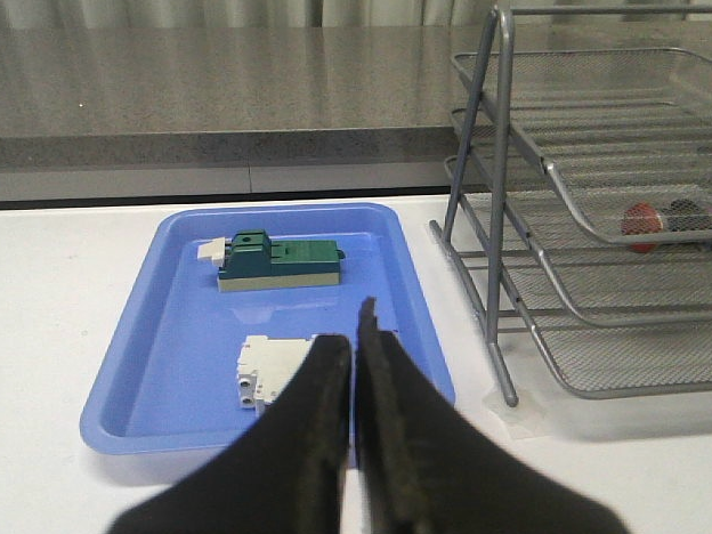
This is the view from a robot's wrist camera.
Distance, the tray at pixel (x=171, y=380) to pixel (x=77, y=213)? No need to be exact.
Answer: 339 millimeters
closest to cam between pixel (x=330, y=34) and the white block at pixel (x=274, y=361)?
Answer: The white block at pixel (x=274, y=361)
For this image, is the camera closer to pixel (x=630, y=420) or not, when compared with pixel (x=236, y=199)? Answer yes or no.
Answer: Yes
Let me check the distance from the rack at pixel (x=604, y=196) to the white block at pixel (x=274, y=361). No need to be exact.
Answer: 266 millimeters
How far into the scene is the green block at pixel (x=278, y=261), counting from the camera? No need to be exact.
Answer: 543 millimeters
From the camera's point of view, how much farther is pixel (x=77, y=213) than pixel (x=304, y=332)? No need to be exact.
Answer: 181 millimeters
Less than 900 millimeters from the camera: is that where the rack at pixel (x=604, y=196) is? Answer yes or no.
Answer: Yes
